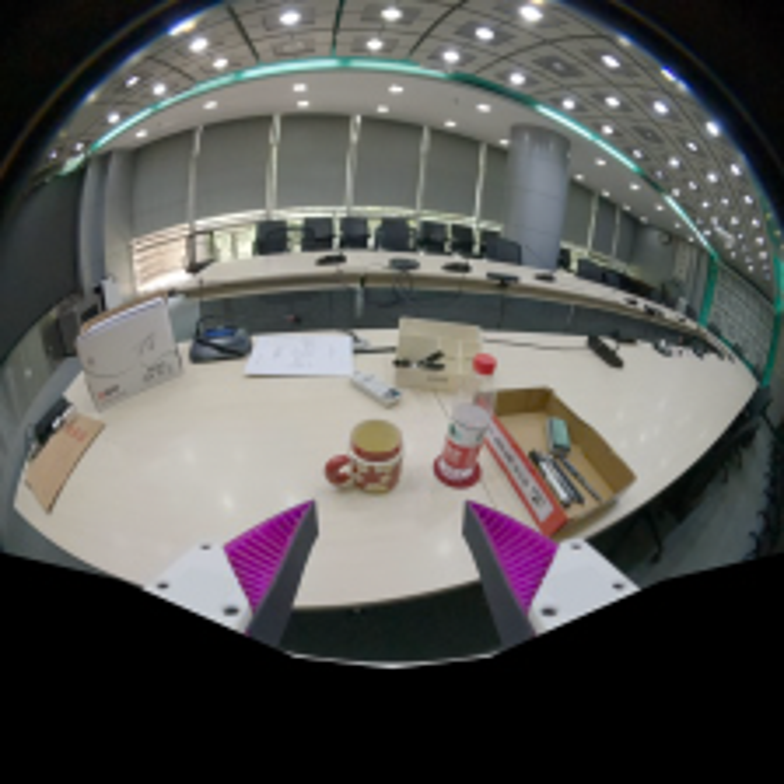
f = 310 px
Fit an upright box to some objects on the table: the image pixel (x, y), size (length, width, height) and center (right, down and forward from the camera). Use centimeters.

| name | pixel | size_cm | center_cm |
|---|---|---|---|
| red and beige mug | [372, 463] | [11.3, 7.2, 9.6] | [-4.5, 11.1, 47.8] |

